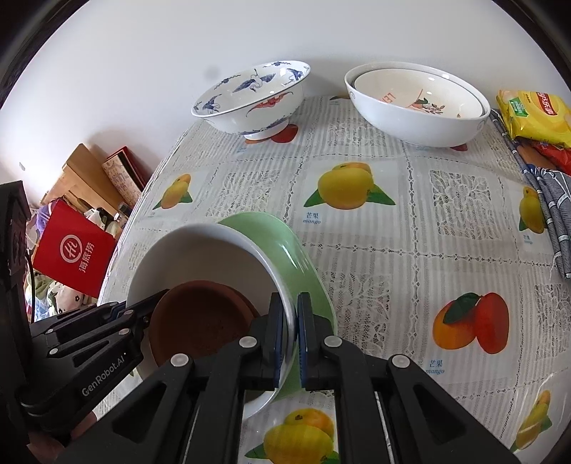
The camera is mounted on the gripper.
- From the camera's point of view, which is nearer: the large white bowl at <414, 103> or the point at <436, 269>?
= point at <436, 269>
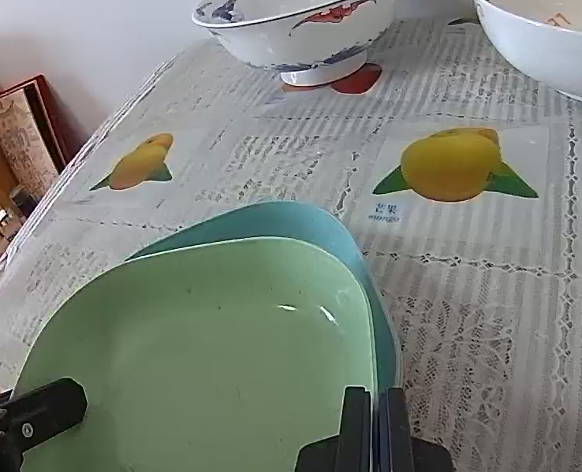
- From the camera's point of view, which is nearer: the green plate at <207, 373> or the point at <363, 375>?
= point at <363, 375>
